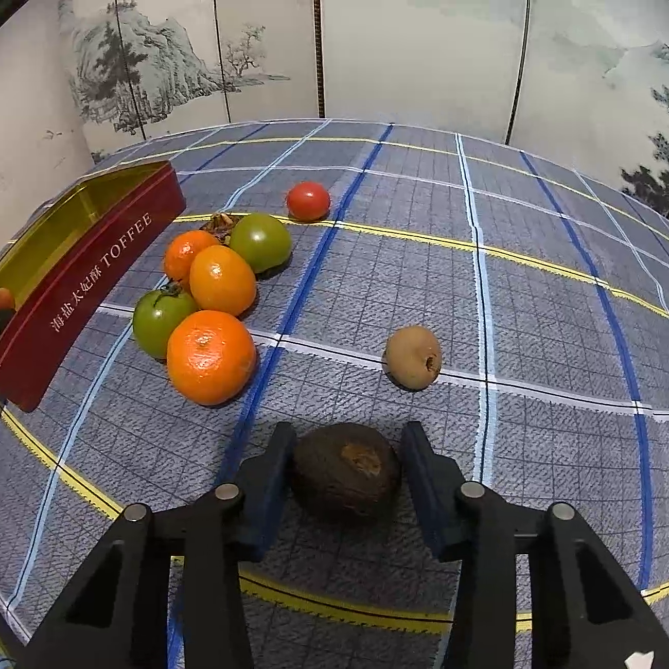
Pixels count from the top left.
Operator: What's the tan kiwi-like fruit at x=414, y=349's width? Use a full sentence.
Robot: A grasp on the tan kiwi-like fruit at x=414, y=349 requires a jaw opening of about 1.0 inches.
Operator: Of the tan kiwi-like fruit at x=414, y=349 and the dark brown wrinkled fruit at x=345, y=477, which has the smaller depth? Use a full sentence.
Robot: Looking at the tan kiwi-like fruit at x=414, y=349 and the dark brown wrinkled fruit at x=345, y=477, the camera sits closer to the dark brown wrinkled fruit.
